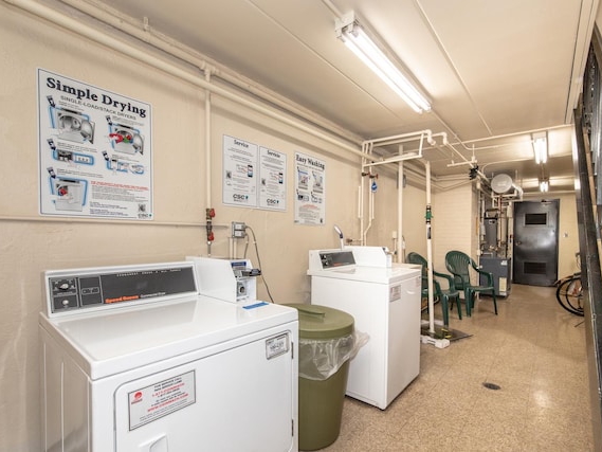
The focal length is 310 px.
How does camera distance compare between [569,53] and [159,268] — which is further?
[569,53]

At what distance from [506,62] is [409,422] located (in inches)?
101

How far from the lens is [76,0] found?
59.7 inches

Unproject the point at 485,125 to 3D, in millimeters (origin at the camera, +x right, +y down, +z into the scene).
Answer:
(2030, -1109, 3463)

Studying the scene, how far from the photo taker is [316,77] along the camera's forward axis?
94.8 inches

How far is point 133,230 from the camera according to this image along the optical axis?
177cm

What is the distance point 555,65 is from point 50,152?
3.18 meters

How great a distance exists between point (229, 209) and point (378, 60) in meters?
1.40

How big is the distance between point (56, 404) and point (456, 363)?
3.10 metres

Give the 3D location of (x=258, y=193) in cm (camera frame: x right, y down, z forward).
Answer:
(-34, -26, 250)

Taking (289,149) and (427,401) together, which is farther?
(289,149)

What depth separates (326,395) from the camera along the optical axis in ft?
5.97

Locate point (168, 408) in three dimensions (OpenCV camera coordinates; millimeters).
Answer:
(-414, 570, 984)

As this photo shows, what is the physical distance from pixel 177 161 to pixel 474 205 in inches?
239

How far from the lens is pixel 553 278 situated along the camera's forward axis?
7.71m

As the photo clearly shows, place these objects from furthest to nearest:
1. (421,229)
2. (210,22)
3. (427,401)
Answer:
(421,229)
(427,401)
(210,22)

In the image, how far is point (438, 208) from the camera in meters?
6.35

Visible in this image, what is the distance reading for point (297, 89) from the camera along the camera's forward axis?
261cm

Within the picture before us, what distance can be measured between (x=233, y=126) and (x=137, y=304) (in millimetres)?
1405

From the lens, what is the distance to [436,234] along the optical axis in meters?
6.33

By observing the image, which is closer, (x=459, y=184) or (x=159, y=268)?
(x=159, y=268)

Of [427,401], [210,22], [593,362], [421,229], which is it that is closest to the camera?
[593,362]

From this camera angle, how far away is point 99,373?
848 millimetres
